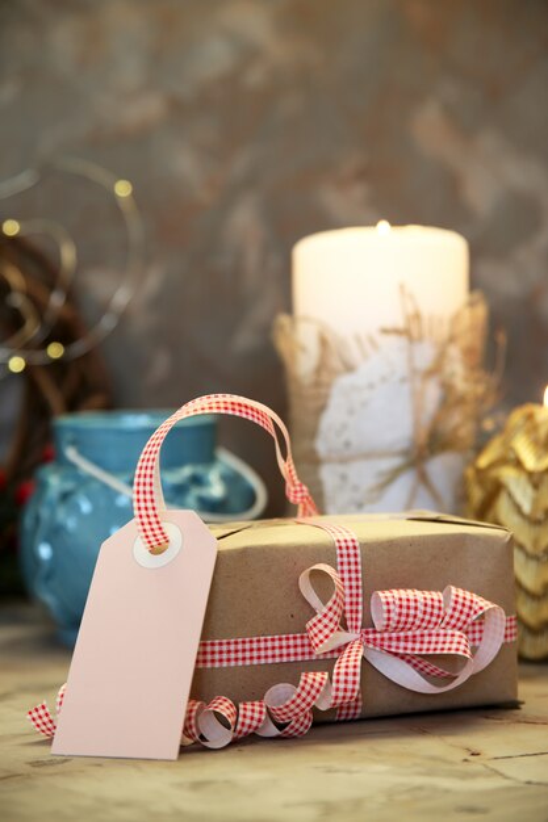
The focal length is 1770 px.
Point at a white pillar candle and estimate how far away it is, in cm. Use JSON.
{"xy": [377, 356], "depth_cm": 79.3}
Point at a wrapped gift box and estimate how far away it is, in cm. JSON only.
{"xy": [384, 565], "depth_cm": 64.0}
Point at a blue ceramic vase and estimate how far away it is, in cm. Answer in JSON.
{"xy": [108, 503], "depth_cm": 79.5}
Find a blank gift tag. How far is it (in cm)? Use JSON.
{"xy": [137, 645], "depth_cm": 61.3}
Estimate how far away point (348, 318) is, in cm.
79.7
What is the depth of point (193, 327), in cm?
96.3
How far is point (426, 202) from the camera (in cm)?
96.1
